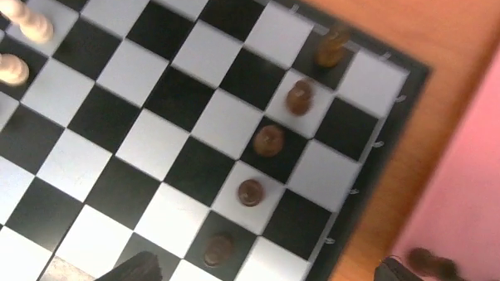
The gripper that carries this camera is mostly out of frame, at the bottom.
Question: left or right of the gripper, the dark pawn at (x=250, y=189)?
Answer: Left.

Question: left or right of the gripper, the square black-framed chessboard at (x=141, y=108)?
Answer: Left.

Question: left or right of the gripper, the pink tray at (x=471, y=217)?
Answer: Right.

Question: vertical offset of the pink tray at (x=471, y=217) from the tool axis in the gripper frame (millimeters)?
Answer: Down: 49 mm.

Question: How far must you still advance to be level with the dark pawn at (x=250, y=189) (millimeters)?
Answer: 66 mm.

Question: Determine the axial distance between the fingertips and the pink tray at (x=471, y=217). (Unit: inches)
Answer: 3.8 in.

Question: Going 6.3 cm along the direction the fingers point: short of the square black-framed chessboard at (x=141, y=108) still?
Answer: Yep.

